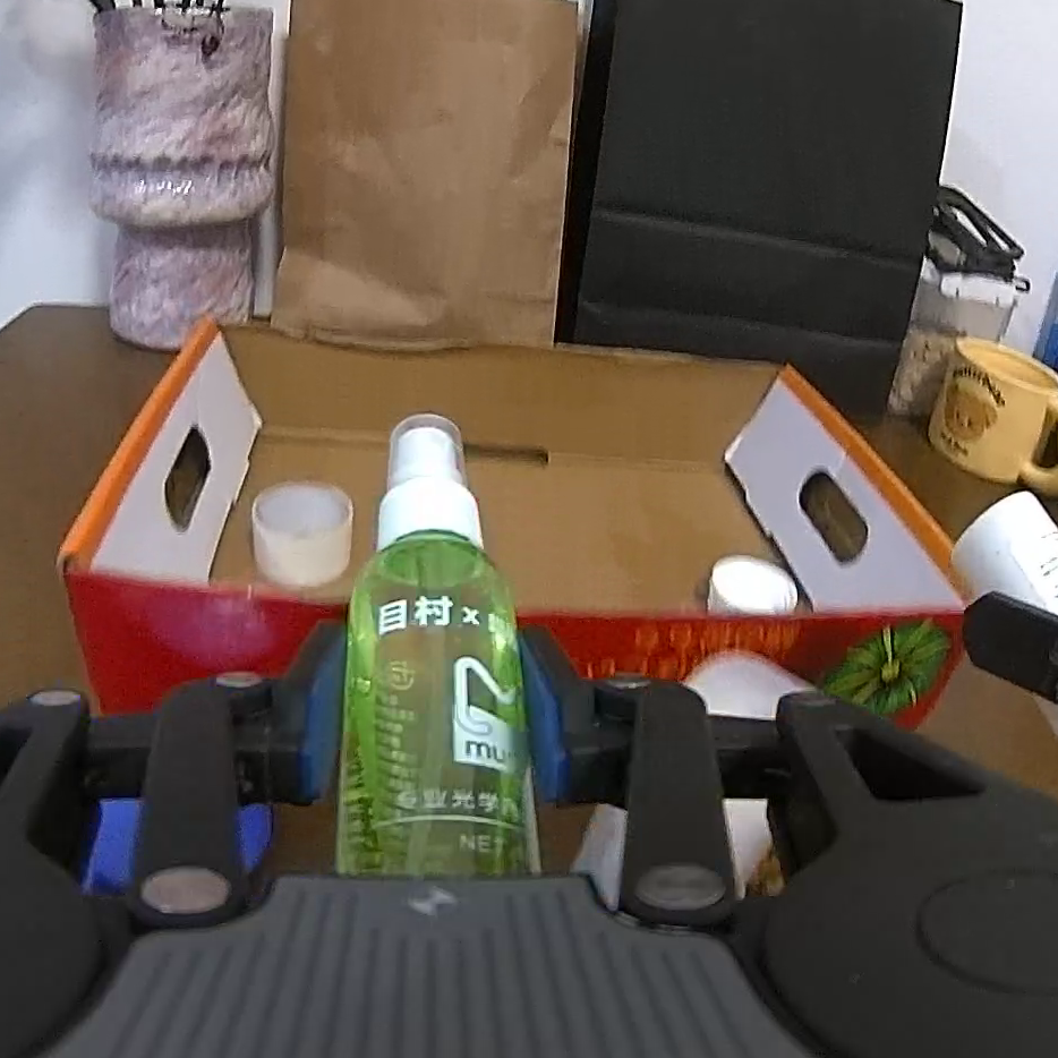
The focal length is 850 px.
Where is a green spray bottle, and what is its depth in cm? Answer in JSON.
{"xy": [433, 696], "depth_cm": 12.5}
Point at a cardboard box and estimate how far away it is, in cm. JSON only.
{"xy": [615, 470], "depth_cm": 47.7}
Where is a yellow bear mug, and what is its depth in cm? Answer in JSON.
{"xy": [999, 409], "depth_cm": 49.8}
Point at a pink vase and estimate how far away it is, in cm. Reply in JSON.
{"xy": [181, 143], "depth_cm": 49.9}
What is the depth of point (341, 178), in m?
0.578
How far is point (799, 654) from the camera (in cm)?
26.3
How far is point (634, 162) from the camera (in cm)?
51.7
